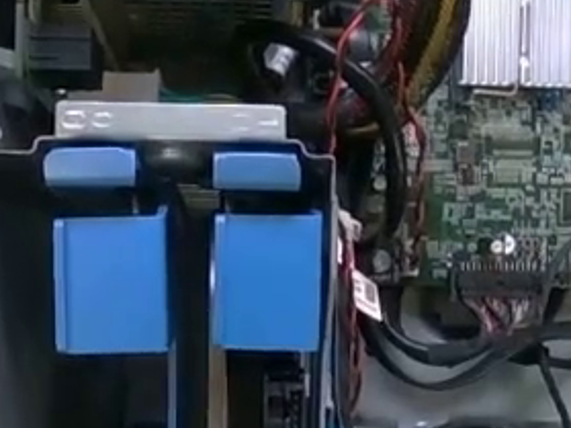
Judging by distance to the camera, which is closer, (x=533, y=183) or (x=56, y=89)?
(x=56, y=89)

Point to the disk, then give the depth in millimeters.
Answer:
(260, 412), 160 millimeters

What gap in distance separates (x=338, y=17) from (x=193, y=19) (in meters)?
0.055

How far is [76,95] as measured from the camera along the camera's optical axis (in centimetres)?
18.3

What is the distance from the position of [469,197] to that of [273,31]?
4.02 inches

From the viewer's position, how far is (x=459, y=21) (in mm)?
241

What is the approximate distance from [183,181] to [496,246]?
0.168 metres

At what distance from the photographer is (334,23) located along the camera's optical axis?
29.1cm

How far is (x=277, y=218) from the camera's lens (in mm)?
158

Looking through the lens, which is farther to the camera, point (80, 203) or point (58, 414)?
point (58, 414)

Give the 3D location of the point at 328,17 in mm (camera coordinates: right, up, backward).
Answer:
(14, 67, -292)

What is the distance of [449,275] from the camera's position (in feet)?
0.971

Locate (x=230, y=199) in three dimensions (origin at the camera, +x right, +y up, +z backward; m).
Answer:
(-0.011, 0.003, -0.159)

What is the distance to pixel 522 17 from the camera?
303 mm

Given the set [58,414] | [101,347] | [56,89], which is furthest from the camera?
[58,414]

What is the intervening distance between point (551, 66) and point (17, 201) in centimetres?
21.0

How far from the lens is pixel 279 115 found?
160 millimetres

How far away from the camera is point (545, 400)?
30.7cm
